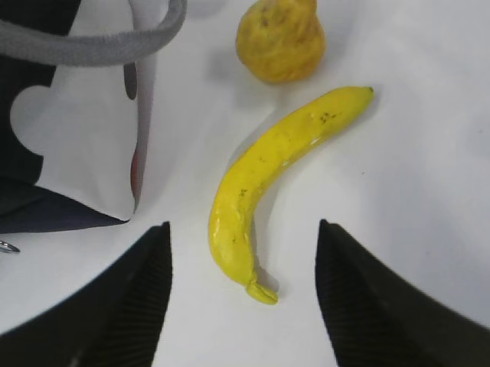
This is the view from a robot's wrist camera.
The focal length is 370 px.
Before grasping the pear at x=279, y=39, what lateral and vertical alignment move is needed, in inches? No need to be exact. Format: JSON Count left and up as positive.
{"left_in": -1, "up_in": 2}
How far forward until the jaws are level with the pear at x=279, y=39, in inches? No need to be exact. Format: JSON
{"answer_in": 8}
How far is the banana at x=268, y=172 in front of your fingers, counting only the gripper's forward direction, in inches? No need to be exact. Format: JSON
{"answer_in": 6}
